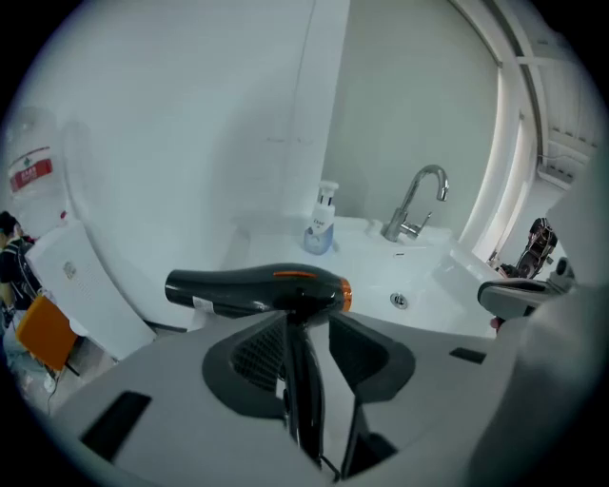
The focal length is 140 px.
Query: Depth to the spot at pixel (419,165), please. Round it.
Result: about 53 cm
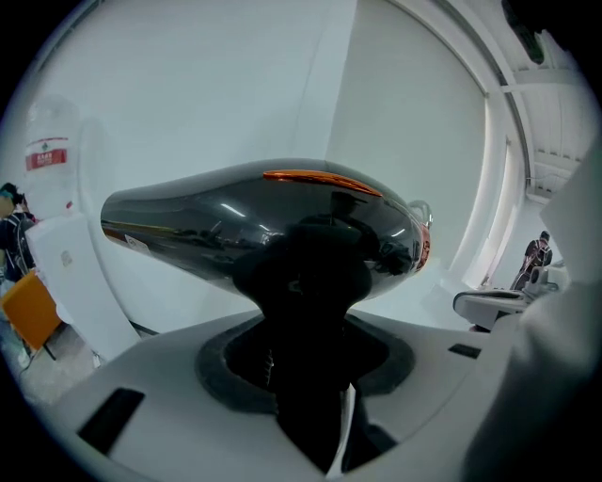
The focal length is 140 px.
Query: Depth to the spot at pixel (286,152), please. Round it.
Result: about 34 cm
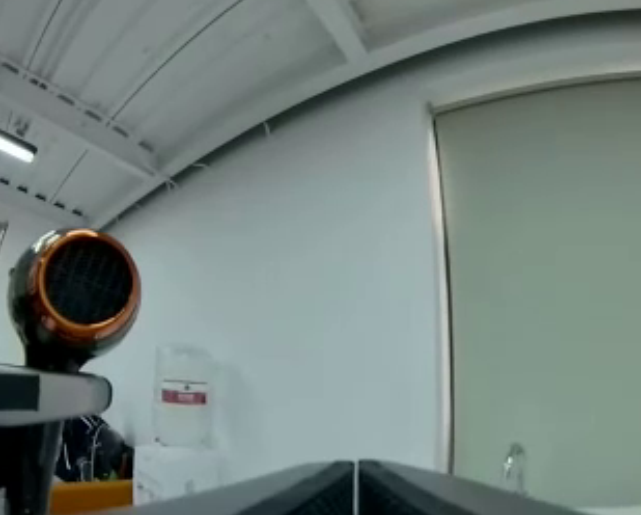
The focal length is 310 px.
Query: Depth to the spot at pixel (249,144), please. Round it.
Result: about 198 cm
